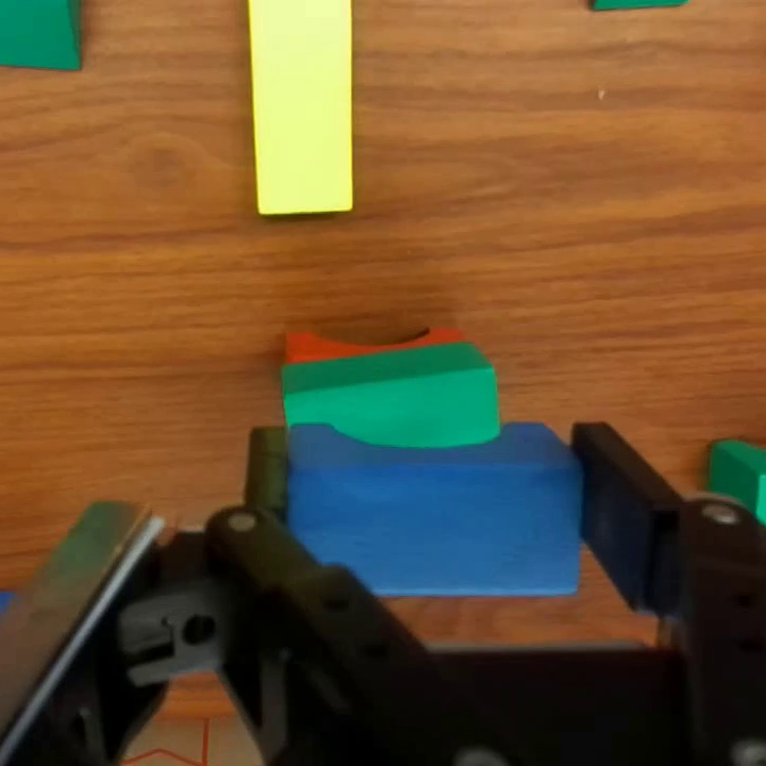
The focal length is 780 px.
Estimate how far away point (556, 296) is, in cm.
27.6
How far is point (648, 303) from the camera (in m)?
0.279
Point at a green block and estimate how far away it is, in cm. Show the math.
Location: (412, 397)
Opposite edges: (286, 413), (497, 390)
Size in the image = √((497 - 286)² + (413 - 390)²) = 212 px
Actual size ≈ 4.8 cm
Distance = focal length × actual size / size in the image = 780 × 4.8 / 212 = 17.7 cm
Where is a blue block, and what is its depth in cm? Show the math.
Location: (449, 522)
Opposite edges: (434, 449), (434, 595)
Size in the image = 595 - 449 = 146 px
Actual size ≈ 3.0 cm
Distance = focal length × actual size / size in the image = 780 × 3.0 / 146 = 16.0 cm
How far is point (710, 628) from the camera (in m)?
0.089
